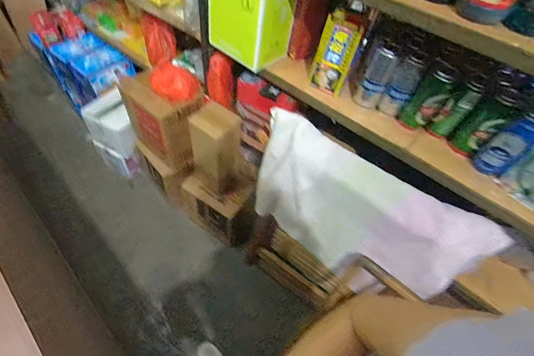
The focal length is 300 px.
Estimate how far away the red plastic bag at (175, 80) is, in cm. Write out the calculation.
Opposite edges: (149, 82), (200, 82)
Actual size ≈ 19.6 cm
Size in the image = 200 − 149 = 51 px
Distance from the camera = focal length × actual size / size in the image = 300 × 19.6 / 51 = 115.3 cm
